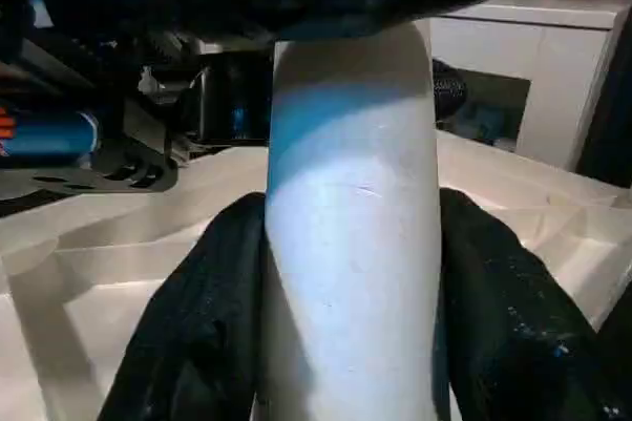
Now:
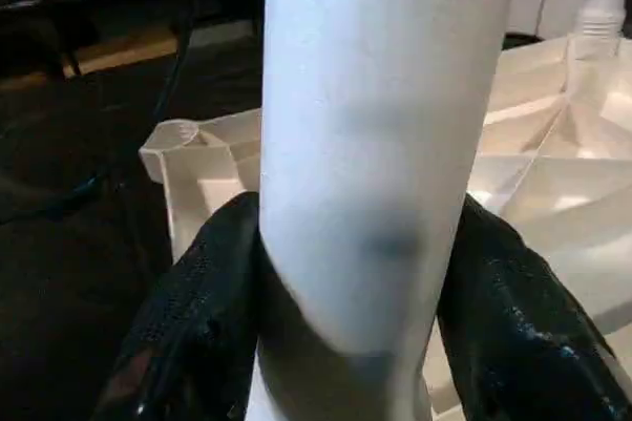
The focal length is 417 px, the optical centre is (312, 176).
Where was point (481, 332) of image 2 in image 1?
on the gripper
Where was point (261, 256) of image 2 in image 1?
on the gripper
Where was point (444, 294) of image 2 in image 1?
on the gripper
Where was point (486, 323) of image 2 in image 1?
on the gripper
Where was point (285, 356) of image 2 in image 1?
moved
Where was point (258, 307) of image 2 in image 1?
on the gripper
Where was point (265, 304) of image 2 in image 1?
on the gripper
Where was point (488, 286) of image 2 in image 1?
on the gripper
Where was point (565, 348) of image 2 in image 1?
on the gripper
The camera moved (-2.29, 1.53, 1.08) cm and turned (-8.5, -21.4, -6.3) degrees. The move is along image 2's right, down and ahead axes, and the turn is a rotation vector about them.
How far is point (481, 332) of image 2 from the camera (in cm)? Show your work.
Match in image 1: it moves with the camera, so can't triangulate
Depth ≈ 7.3 cm
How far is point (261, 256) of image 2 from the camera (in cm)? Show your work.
Match in image 1: it moves with the camera, so can't triangulate
Depth ≈ 8.4 cm
